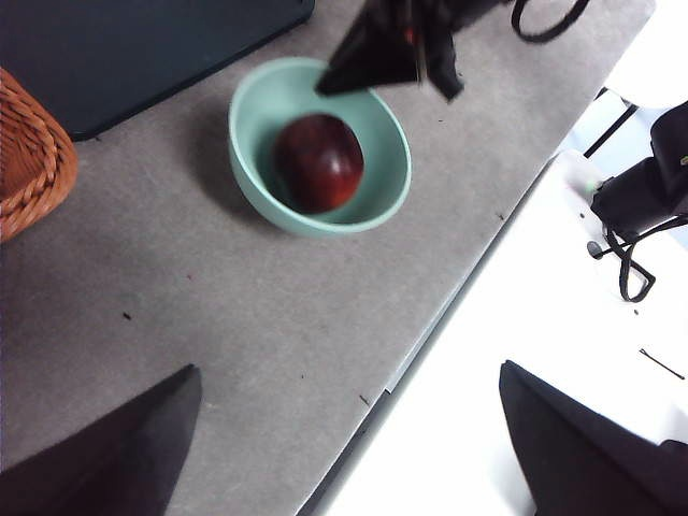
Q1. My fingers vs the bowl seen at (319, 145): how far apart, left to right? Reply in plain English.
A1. The side offset from the fingertips to the bowl seen at (319, 145) works out to 2.2 cm left.

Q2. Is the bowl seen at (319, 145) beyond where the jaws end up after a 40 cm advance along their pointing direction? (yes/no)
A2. No

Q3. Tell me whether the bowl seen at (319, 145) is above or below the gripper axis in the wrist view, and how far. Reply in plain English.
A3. Looking through the wrist camera, the vertical separation between the gripper's forward line and the bowl seen at (319, 145) is 2.9 cm up.

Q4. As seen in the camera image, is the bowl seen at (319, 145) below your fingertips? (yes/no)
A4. No.

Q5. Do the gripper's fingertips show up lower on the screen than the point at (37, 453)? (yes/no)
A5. No.

